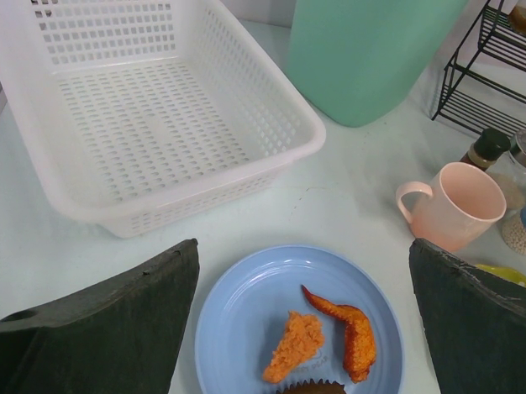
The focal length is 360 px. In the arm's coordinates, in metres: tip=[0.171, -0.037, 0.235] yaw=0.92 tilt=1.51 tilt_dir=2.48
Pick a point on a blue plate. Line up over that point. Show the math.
Blue plate: at (251, 298)
Where the gripper would land: (245, 368)
Offset right in the picture ≈ 0.000 m
Offset up in the picture ≈ 0.066 m
Picture right, in the arm's axes = (cos(yaw), sin(yaw)) = (cos(0.92), sin(0.92)) = (0.606, 0.796)
Picture up, in the arm's axes = (-sin(yaw), cos(yaw)) = (-0.796, 0.606)
Move = offset right × picture right + offset up × picture up = 0.000 × (0.606, 0.796) + 0.066 × (-0.796, 0.606) = (-0.053, 0.040) m
New position = tip + move = (0.171, -0.037) + (-0.053, 0.040) = (0.118, 0.003) m
Length of the move = √((-0.053)² + 0.040²) = 0.066 m
Lined up before the move (within 0.02 m)? 0.066 ≥ 0.02, so no
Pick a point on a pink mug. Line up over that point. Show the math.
Pink mug: at (464, 213)
Where the gripper would land: (245, 368)
Offset right in the picture ≈ 0.217 m
Offset up in the picture ≈ 0.154 m
Picture right, in the arm's axes = (cos(yaw), sin(yaw)) = (cos(0.92), sin(0.92)) = (0.606, 0.796)
Picture up, in the arm's axes = (-sin(yaw), cos(yaw)) = (-0.796, 0.606)
Move = offset right × picture right + offset up × picture up = 0.217 × (0.606, 0.796) + 0.154 × (-0.796, 0.606) = (0.009, 0.266) m
New position = tip + move = (0.171, -0.037) + (0.009, 0.266) = (0.180, 0.229) m
Length of the move = √(0.009² + 0.266²) = 0.266 m
Lined up before the move (within 0.02 m)? 0.266 ≥ 0.02, so no
